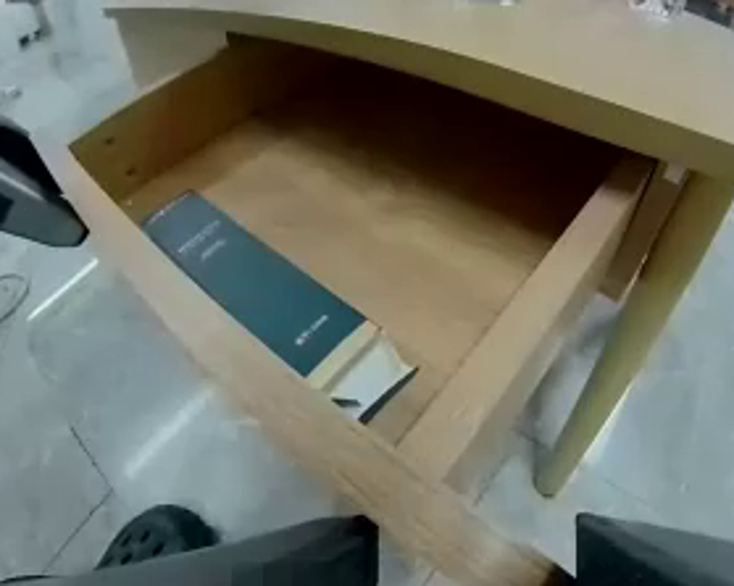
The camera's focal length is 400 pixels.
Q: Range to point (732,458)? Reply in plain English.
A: Point (732,458) has a depth from the camera of 15.2 inches.
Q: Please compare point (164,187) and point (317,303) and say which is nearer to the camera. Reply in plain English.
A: Measured from the camera, the closer of point (164,187) and point (317,303) is point (317,303).
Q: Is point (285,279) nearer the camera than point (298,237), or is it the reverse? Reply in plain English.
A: Between point (285,279) and point (298,237), the one closer to the camera is point (285,279).
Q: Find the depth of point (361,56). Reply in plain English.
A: Looking through the camera, point (361,56) is about 7.6 inches away.
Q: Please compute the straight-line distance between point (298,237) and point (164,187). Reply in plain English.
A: Going straight from point (298,237) to point (164,187) covers 5.6 inches.
